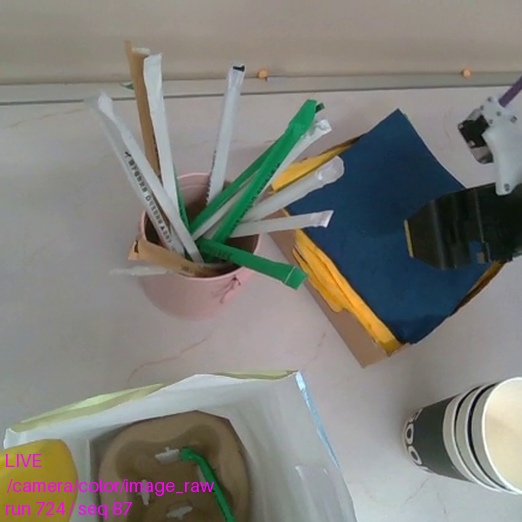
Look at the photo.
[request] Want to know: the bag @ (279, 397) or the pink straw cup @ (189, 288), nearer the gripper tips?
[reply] It's the bag that's closer.
